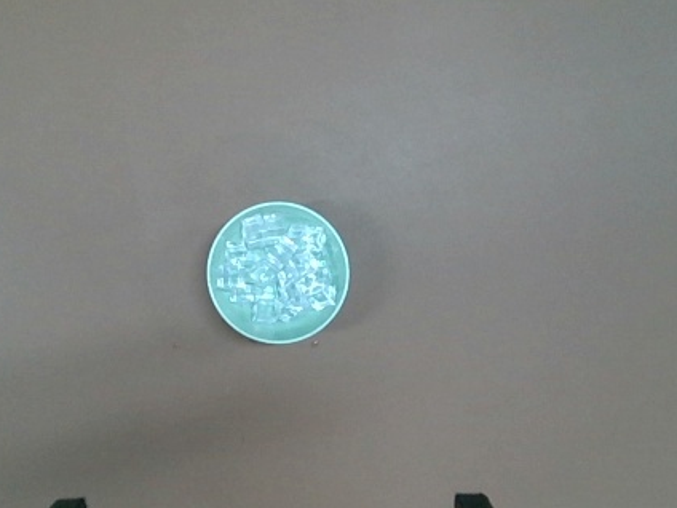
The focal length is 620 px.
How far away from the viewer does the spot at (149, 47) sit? 61.8 cm from the camera.
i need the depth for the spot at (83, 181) About 61.9 cm.
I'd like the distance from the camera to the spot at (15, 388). It's roughly 62.2 cm from the lens.
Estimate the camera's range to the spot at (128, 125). Estimated at 62.0 cm.
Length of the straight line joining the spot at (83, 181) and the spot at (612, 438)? Straight line: 61.8 cm.
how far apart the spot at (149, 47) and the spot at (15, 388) Roughly 37.7 cm.
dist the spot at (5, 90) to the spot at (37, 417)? About 33.7 cm, straight-line.
